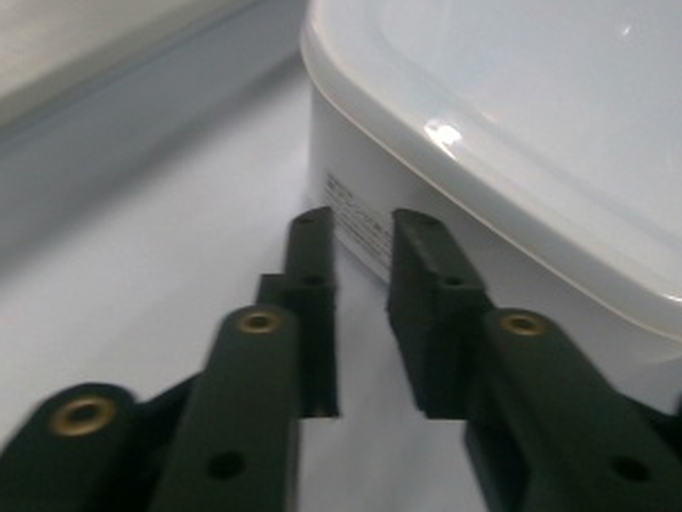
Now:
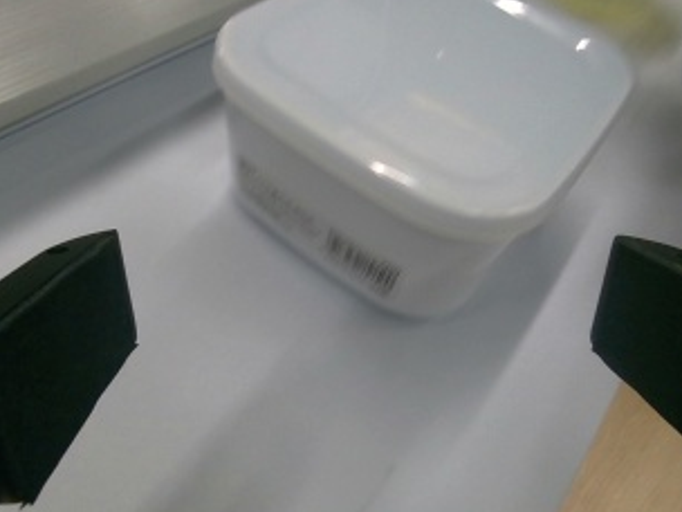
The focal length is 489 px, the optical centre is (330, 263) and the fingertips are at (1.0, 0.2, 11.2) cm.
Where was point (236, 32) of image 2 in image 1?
[334, 4]
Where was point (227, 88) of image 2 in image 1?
[323, 84]
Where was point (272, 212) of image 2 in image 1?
[370, 247]
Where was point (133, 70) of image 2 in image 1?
[182, 35]
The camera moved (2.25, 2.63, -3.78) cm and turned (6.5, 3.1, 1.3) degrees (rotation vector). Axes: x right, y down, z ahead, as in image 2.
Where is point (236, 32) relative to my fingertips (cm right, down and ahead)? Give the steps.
Same point in image 1: (334, 4)
Lens distortion: small
Corrected for the turn = (334, 4) rotated by (-6.5, -3.1, -1.3) degrees = (303, 71)
Shift in x = 303 - 236 = 67 px
Pixels from centre = 303 - 330 = -27 px
Depth = (focal length * move right - pixels from centre * move ahead) / shift = (489 * 2.25 - (-27) * (-3.78)) / 67 = (1100.25 - 102.06) / 67 = 998.19 / 67 = 14.9 cm
Right of the camera = (x - centre x) * depth / focal length = (236 - 330) * 14.9 / 489 = -2.9 cm
Down from the camera = (y - centre y) * depth / focal length = (32 - 263) * 14.9 / 489 = -7.0 cm
Offset = (right, down, depth) - fingertips = (-2.9, -7.0, 14.9) - (1.0, 0.2, 11.2) = (-3.9, -7.2, 3.7) cm
Between the fingers? no
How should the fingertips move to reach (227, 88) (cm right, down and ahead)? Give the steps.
Same point in image 1: (323, 84)
Lens distortion: small
Corrected for the turn = (323, 84) rotated by (-6.5, -3.1, -1.3) degrees = (294, 145)
Shift in x = 294 - 227 = 67 px
Pixels from centre = 294 - 330 = -36 px
Depth = (focal length * move right - pixels from centre * move ahead) / shift = (489 * 2.25 - (-36) * (-3.78)) / 67 = (1100.25 - 136.08) / 67 = 964.17 / 67 = 14.4 cm
Right of the camera = (x - centre x) * depth / focal length = (227 - 330) * 14.4 / 489 = -3.0 cm
Down from the camera = (y - centre y) * depth / focal length = (88 - 263) * 14.4 / 489 = -5.2 cm
Offset = (right, down, depth) - fingertips = (-3.0, -5.2, 14.4) - (1.0, 0.2, 11.2) = (-4.0, -5.4, 3.2) cm
Between the fingers? no
